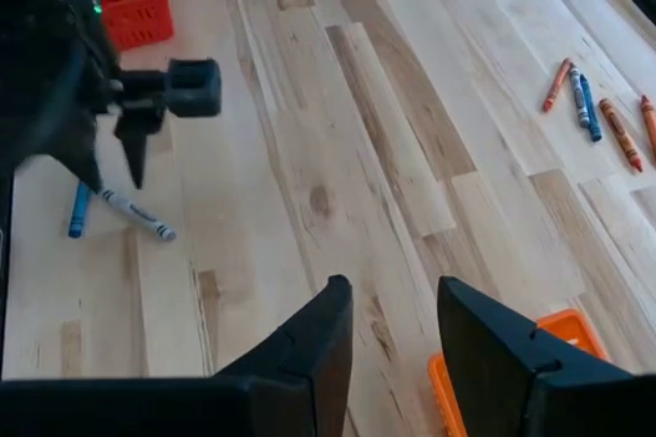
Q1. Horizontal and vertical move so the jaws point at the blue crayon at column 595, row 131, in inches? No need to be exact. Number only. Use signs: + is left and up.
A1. -9, +0

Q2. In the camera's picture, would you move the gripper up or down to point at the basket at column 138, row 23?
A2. up

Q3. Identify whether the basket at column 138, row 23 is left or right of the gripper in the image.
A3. left

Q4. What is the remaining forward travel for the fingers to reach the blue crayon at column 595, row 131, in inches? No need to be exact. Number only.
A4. 13

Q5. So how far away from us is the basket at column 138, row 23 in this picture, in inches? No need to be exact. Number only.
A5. 16

